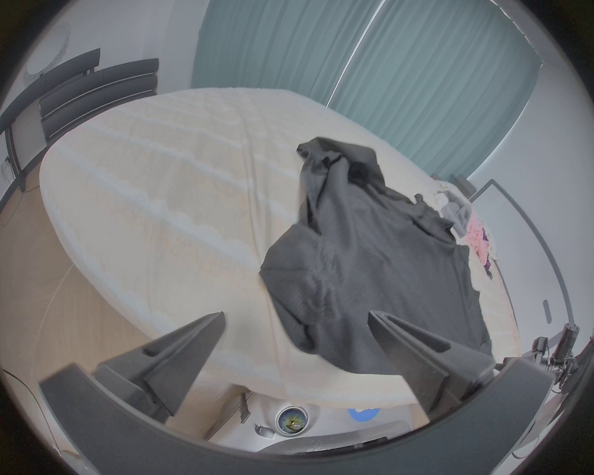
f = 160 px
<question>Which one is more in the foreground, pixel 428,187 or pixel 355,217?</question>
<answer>pixel 355,217</answer>
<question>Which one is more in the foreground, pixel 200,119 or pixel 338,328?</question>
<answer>pixel 338,328</answer>
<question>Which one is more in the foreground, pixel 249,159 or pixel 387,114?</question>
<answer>pixel 249,159</answer>
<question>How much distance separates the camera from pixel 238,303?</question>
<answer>10.1 cm</answer>
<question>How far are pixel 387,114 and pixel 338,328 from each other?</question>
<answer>172.7 cm</answer>
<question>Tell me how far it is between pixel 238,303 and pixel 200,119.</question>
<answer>32.5 cm</answer>
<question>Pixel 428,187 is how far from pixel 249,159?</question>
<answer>87.2 cm</answer>
